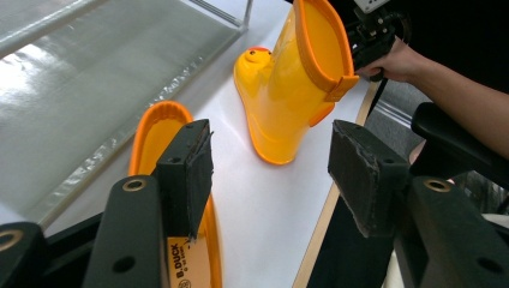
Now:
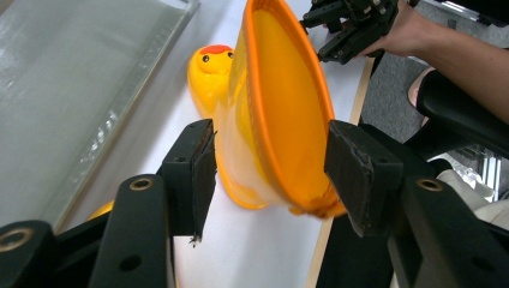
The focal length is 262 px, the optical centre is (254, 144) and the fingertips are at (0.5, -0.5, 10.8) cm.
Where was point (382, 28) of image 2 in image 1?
[384, 47]
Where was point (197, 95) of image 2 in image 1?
[241, 77]
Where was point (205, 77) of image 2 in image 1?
[250, 65]
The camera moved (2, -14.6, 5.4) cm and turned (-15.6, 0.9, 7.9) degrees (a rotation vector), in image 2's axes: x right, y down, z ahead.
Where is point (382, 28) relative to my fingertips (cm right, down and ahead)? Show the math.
Same point in image 1: (384, 47)
Lens distortion: small
Without the rotation = (384, 47) rotated by (15.6, -0.9, -7.9) degrees = (378, -65)
Shift in y = -65 - 28 = -93 px
Pixels from centre = -65 - 144 = -209 px
Depth = (focal length * move down - pixels from centre * move ahead) / shift = (262 * (-14.6) - (-209) * 5.4) / (-93) = (-3825.2 - (-1128.6)) / (-93) = -2696.6 / (-93) = 29.0 cm
Right of the camera ~ 14.3 cm
Down from the camera ~ -13.0 cm
Offset = (right, down, depth) - fingertips = (14.3, -13.0, 29.0) - (0.5, -0.5, 10.8) = (13.8, -12.5, 18.2) cm
Between the fingers? no
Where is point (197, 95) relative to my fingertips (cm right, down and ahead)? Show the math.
Same point in image 1: (241, 77)
Lens distortion: small
Without the rotation = (241, 77) rotated by (15.6, -0.9, -7.9) degrees = (220, -4)
Shift in y = -4 - 95 = -99 px
Pixels from centre = -4 - 144 = -148 px
Depth = (focal length * move down - pixels from centre * move ahead) / shift = (262 * (-14.6) - (-148) * 5.4) / (-99) = (-3825.2 - (-799.2)) / (-99) = -3026 / (-99) = 30.6 cm
Right of the camera = (x - centre x) * depth / focal length = (197 - 254) * 30.6 / 262 = -6.7 cm
Down from the camera = (y - centre y) * depth / focal length = (95 - 144) * 30.6 / 262 = -5.7 cm
Offset = (right, down, depth) - fingertips = (-6.7, -5.7, 30.6) - (0.5, -0.5, 10.8) = (-7.2, -5.2, 19.8) cm
Between the fingers? no
